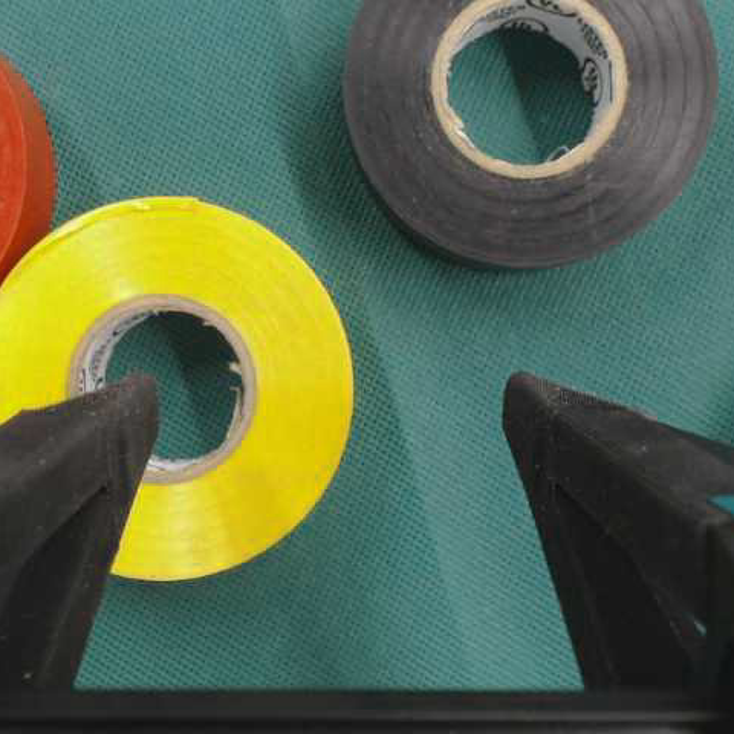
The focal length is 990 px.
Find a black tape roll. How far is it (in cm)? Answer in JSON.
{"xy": [493, 213], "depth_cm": 18.8}
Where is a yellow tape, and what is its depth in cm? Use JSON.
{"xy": [129, 260], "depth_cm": 19.0}
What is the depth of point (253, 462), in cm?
19.0
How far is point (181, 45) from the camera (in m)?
0.210
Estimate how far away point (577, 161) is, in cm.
18.8
